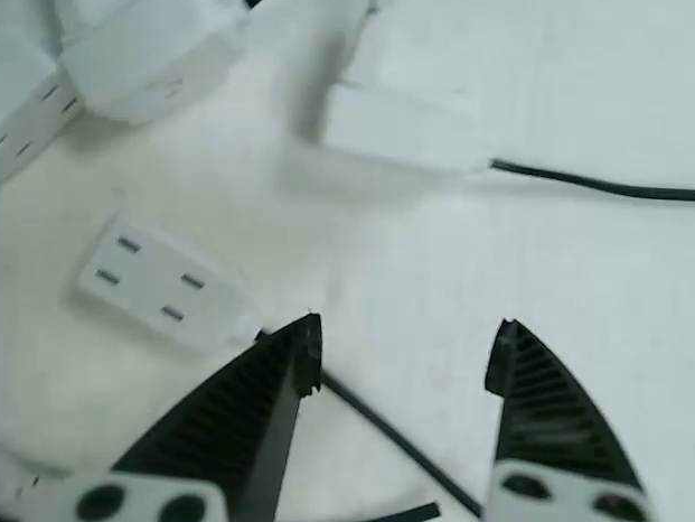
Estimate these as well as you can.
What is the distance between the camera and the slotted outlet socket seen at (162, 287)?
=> around 0.18 m
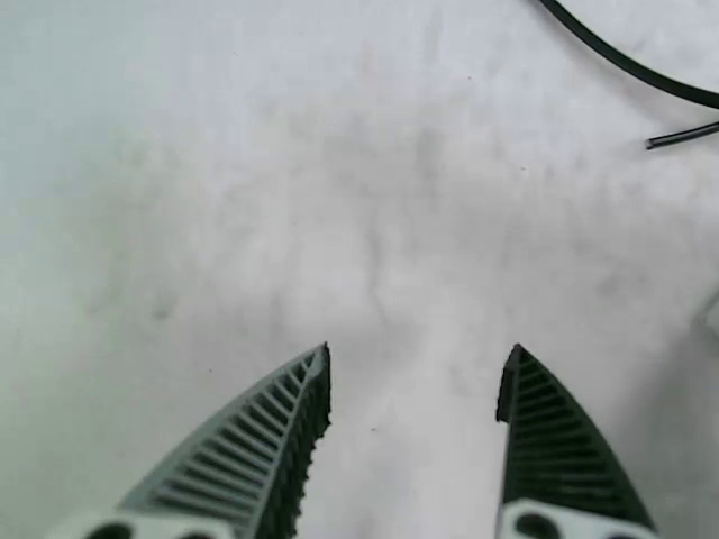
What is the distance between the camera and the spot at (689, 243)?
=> around 0.16 m
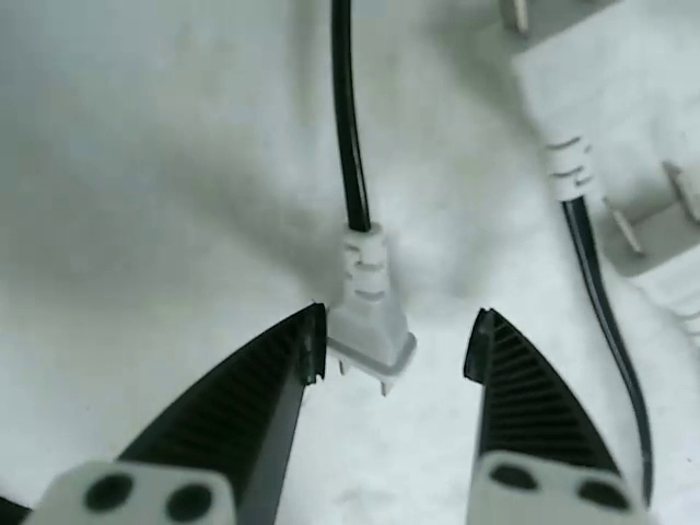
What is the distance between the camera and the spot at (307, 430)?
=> around 0.16 m
